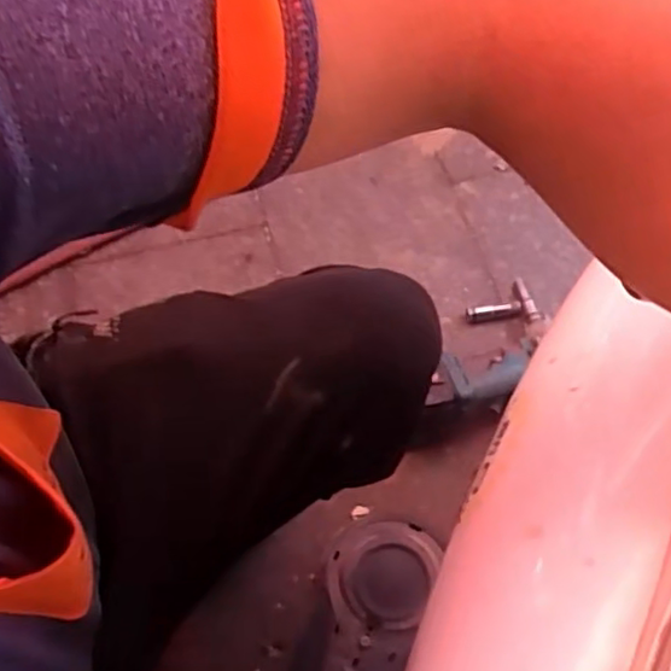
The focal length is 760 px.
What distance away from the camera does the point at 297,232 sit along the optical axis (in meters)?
1.194

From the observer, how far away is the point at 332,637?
0.891 metres

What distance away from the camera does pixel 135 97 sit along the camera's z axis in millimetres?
197

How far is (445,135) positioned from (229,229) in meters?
0.392

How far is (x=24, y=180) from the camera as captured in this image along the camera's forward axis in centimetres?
20.5

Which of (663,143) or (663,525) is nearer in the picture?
(663,143)

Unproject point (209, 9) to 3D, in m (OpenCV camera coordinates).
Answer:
(-0.032, -0.084, 0.194)

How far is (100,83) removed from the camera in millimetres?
193

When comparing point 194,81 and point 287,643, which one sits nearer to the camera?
point 194,81

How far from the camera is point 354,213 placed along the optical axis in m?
1.206

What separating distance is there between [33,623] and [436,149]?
107.6 centimetres

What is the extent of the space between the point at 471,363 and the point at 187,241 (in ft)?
1.566

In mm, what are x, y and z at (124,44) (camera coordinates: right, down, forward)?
(-53, -73, 191)

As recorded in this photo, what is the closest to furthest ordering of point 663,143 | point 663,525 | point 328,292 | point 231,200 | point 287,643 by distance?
point 663,143, point 663,525, point 328,292, point 287,643, point 231,200

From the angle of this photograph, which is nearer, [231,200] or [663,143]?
[663,143]

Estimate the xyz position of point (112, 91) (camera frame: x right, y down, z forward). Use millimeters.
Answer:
(-57, -62, 195)

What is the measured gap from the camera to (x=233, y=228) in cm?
118.6

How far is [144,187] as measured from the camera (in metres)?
0.223

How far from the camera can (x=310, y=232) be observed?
1.193 m

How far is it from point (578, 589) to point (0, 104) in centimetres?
26.2

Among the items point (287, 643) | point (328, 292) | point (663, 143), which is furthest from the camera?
point (287, 643)

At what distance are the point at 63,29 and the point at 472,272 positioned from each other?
3.273 feet
